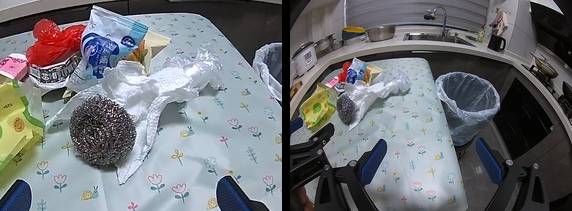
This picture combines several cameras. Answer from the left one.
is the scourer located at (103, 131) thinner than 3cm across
No
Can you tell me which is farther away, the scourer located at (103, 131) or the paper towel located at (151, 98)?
paper towel
